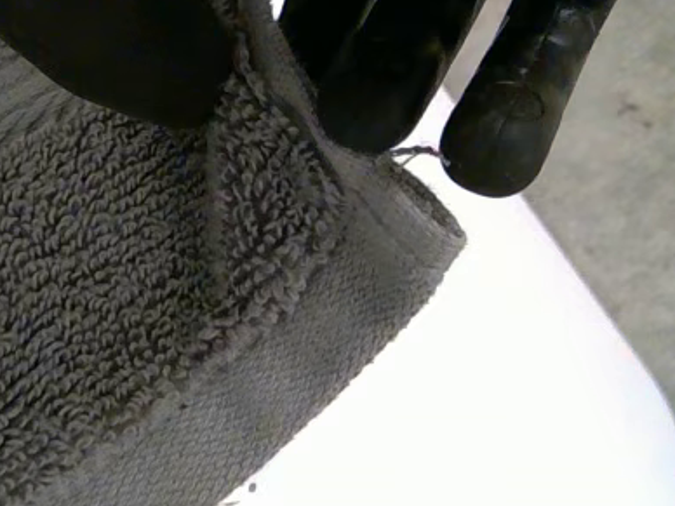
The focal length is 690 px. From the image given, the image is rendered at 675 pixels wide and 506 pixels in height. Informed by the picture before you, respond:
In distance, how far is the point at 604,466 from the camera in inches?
17.30

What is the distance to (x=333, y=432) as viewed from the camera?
263 mm

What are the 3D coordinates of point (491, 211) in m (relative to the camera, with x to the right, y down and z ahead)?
(0.112, -0.032, 0.518)

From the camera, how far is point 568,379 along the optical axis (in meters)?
0.46

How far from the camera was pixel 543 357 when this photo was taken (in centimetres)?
44.8

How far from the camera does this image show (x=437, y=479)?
30.1 centimetres

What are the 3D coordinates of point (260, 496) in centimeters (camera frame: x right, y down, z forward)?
(-2.5, 7.7, 22.3)

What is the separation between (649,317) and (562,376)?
16.9 centimetres

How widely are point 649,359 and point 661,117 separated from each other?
201 mm

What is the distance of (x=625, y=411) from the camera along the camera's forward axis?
1.679 feet

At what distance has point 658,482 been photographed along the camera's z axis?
49.5 cm

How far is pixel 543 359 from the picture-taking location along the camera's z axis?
44.8 centimetres

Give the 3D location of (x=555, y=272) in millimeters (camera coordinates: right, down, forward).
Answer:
(169, 14, 554)

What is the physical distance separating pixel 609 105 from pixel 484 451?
323 mm

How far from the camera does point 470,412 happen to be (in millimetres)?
347

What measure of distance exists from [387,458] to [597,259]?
0.37 m
